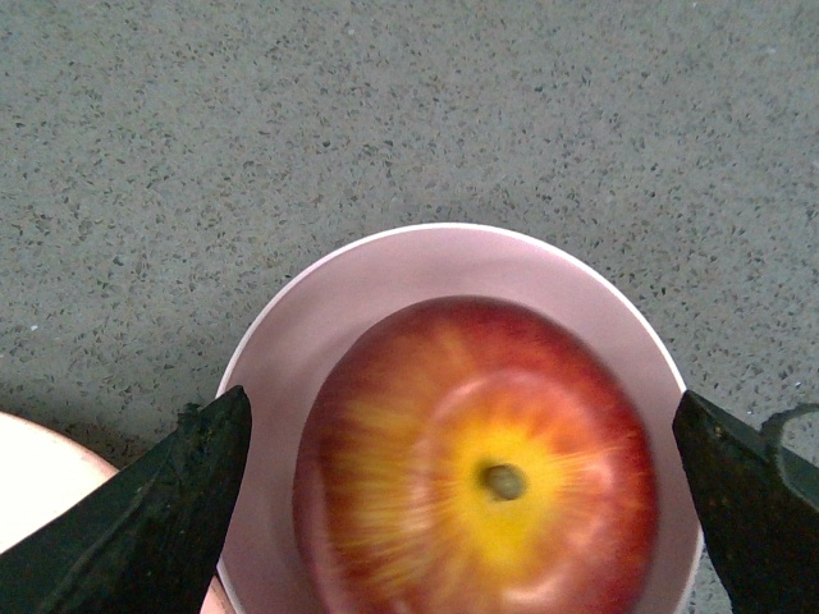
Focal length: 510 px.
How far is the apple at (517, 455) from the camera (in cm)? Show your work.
Physical size ≈ 6.7 cm
Edges: (298, 455), (650, 455)
Size in pixels = 650 − 298 = 352 px
Distance = focal length × physical size / size in pixels = 510 × 6.7 / 352 = 9.7 cm
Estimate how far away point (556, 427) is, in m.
0.092
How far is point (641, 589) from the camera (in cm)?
8.9
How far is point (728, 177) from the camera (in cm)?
20.5
